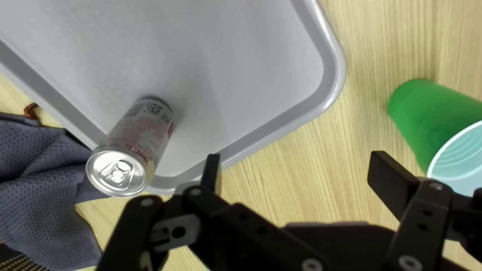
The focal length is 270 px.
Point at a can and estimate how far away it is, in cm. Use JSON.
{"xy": [142, 131], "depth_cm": 26.1}
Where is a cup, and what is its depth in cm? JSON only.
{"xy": [426, 117], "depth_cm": 24.9}
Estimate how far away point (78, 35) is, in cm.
28.5
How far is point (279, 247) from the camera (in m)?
0.075
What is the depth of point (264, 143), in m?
0.334
